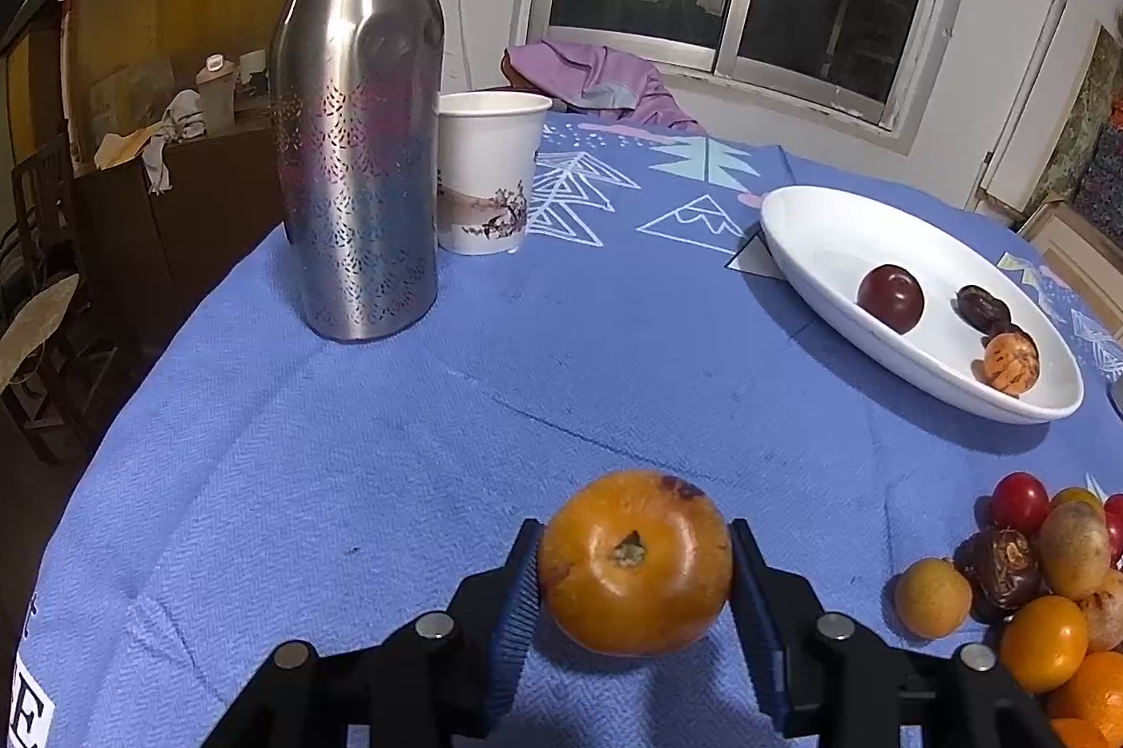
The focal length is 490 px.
Q: Making a collage where they overlap and the real depth order is kept, which of the dark plum or the orange persimmon goes in front?
A: the orange persimmon
Q: If pixel size alone were used to judge real size, would that method underestimate or overestimate the orange persimmon relative to the dark plum?
A: overestimate
Q: Would pushing the steel bottle at column 361, row 117 toward the orange persimmon send it rightward in this image?
A: yes
Q: To swap the places of the steel bottle at column 361, row 117 and the orange persimmon, which way in the image must the orange persimmon move, left or right?
A: left
Q: Which side edge of the image is the dark plum not close to, left or right?
A: left
Q: Sliding the camera sideways to get the dark plum out of the shot quickest, which way should it move, left or right?
A: left
